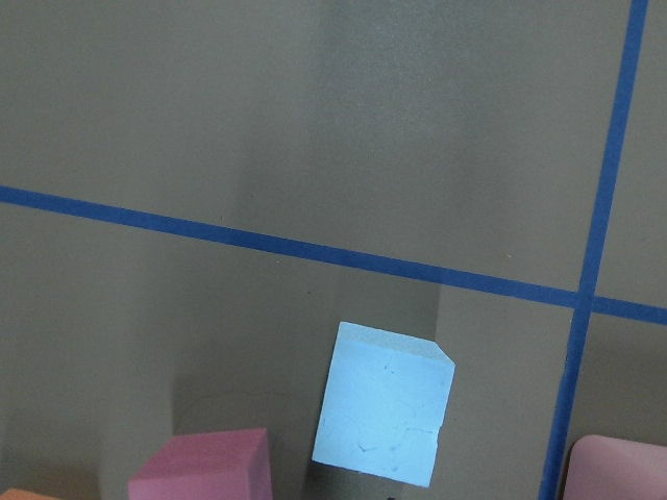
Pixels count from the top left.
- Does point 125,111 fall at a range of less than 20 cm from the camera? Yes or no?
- no
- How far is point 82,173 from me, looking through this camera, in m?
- about 0.303 m
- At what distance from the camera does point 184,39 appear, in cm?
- about 30.1 cm
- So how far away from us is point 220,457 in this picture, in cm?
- about 25.8 cm
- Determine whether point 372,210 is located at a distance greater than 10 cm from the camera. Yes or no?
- yes
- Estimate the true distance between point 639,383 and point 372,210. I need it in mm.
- about 195 mm
